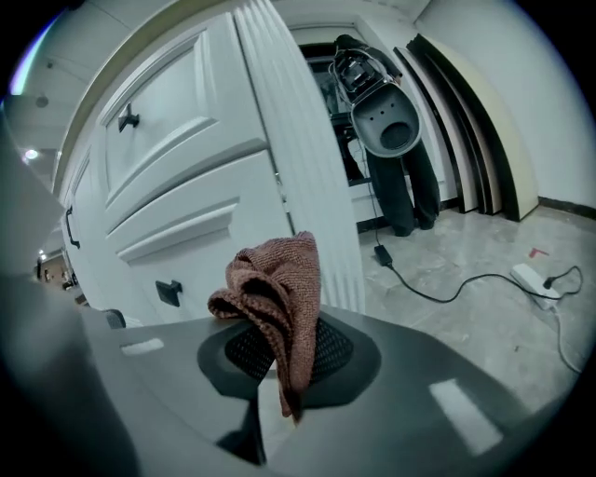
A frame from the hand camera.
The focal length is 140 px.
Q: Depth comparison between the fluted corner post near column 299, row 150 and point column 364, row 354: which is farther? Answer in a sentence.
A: As for the fluted corner post near column 299, row 150 and point column 364, row 354, the farther away is the fluted corner post near column 299, row 150.
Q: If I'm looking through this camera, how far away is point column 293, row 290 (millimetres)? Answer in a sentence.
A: The distance from the camera to point column 293, row 290 is 77 mm.
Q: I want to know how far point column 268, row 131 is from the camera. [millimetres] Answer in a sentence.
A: The distance between the lens and point column 268, row 131 is 88 mm.
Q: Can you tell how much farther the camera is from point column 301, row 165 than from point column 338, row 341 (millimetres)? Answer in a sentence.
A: Subtracting the depth of point column 338, row 341 from that of point column 301, row 165 gives 33 mm.
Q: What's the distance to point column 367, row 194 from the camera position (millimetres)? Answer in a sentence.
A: Point column 367, row 194 has a depth from the camera of 1053 mm.
